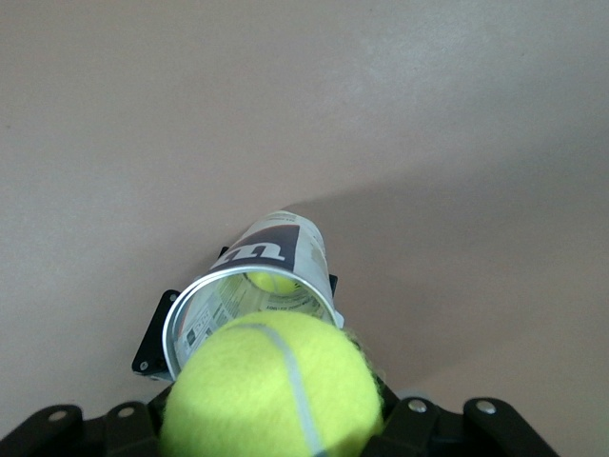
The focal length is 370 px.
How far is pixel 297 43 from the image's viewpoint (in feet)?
1.05

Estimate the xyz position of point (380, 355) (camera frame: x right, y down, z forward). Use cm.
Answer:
(7.4, 12.7, 37.3)

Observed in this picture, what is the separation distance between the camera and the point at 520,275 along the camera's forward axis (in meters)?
0.36

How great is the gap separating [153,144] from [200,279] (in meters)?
0.21

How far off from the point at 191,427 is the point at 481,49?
1.195 ft

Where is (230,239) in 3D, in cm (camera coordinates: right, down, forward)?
(-7.2, 0.9, 34.9)

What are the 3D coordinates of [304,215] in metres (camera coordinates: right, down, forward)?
(-0.002, -0.013, 0.348)

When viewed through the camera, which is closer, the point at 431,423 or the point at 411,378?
the point at 431,423

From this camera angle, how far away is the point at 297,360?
10.2 cm

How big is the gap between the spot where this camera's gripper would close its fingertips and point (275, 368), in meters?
0.07

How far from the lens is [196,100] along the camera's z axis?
326 mm

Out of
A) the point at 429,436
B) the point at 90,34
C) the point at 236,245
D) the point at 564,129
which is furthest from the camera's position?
the point at 564,129

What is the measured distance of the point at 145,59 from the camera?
0.32m

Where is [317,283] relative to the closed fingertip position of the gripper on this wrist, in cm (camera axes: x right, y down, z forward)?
(1.6, -3.5, 0.6)

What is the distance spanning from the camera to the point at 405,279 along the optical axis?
360 mm

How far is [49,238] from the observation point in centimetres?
33.8

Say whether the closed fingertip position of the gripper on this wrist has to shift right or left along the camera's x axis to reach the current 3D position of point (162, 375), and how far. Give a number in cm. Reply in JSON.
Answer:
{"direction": "left", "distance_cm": 9.3}

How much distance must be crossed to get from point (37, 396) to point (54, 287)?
0.386 feet

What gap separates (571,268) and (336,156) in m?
0.26

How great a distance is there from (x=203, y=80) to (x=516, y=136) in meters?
0.29

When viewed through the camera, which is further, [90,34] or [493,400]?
[90,34]

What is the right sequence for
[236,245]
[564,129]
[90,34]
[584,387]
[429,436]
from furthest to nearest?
[584,387] → [564,129] → [90,34] → [236,245] → [429,436]

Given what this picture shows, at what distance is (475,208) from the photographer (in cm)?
35.0

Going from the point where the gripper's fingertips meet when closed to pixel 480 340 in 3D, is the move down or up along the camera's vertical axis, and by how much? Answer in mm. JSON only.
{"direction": "down", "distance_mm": 52}

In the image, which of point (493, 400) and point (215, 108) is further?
point (215, 108)

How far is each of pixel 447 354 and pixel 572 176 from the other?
0.21 metres

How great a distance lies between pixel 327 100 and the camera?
32.9 centimetres
